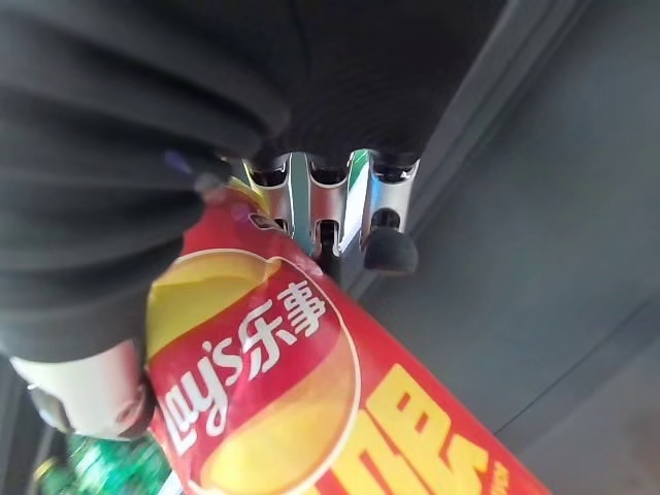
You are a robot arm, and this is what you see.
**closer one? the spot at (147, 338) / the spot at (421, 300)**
The spot at (147, 338)

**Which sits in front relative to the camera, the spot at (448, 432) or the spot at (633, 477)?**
The spot at (448, 432)

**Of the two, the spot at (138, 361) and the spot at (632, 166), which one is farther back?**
The spot at (632, 166)

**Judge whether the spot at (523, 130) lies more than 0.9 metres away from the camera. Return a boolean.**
False

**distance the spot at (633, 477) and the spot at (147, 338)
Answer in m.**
0.600 metres

